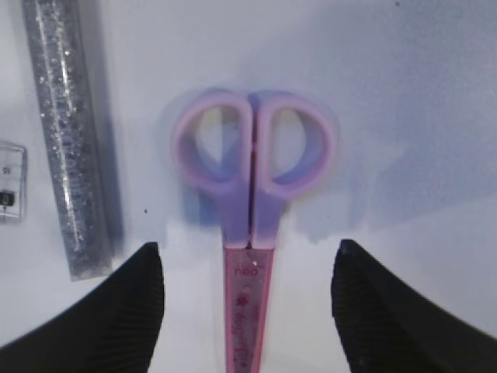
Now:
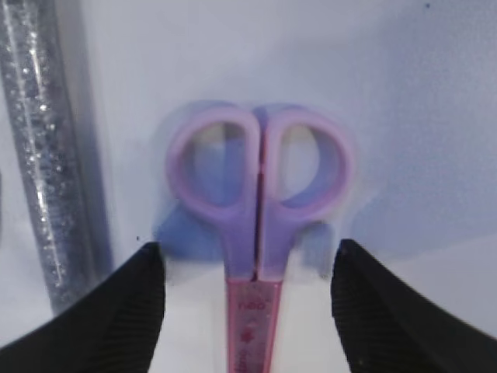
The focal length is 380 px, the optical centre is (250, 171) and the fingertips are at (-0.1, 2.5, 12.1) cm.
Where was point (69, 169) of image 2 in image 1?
[88, 146]
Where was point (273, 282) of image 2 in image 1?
[266, 249]
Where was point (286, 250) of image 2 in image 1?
[276, 221]
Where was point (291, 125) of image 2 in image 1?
[280, 109]
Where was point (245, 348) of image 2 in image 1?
[240, 312]
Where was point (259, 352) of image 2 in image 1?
[254, 315]
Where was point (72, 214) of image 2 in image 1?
[90, 186]
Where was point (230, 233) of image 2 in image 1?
[227, 205]
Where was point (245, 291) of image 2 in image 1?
[240, 258]
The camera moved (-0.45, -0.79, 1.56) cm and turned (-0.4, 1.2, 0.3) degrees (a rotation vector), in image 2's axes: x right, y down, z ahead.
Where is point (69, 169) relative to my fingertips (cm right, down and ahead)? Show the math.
Same point in image 1: (88, 146)
Lens distortion: small
Corrected for the turn = (88, 146) rotated by (0.4, -1.2, -0.3) degrees = (78, 144)
Disparity in y = 144 - 169 = -25 px
Pixels from centre = 144 - 171 = -27 px
Depth = (focal length * move down - pixels from centre * move ahead) / disparity = (380 * (-0.79) - (-27) * 1.56) / (-25) = (-300.2 - (-42.12)) / (-25) = -258.08 / (-25) = 10.3 cm
Right of the camera = (x - centre x) * depth / focal length = (69 - 250) * 10.3 / 380 = -4.9 cm
Down from the camera = (y - centre y) * depth / focal length = (169 - 171) * 10.3 / 380 = -0.1 cm
Offset = (right, down, depth) - fingertips = (-4.9, -0.1, 10.3) - (-0.1, 2.5, 12.1) = (-4.8, -2.6, -1.8) cm
Is that point where the fingertips would close? no
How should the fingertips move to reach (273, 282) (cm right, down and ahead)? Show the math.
Same point in image 1: (266, 249)
Lens distortion: small
Corrected for the turn = (266, 249) rotated by (0.4, -1.2, -0.3) degrees = (258, 246)
Disparity in y = 246 - 282 = -36 px
Pixels from centre = 246 - 171 = 75 px
Depth = (focal length * move down - pixels from centre * move ahead) / disparity = (380 * (-0.79) - 75 * 1.56) / (-36) = (-300.2 - 117) / (-36) = -417.2 / (-36) = 11.6 cm
Right of the camera = (x - centre x) * depth / focal length = (273 - 250) * 11.6 / 380 = 0.7 cm
Down from the camera = (y - centre y) * depth / focal length = (282 - 171) * 11.6 / 380 = 3.4 cm
Offset = (right, down, depth) - fingertips = (0.7, 3.4, 11.6) - (-0.1, 2.5, 12.1) = (0.8, 0.9, -0.5) cm
Is that point where the fingertips would close? yes
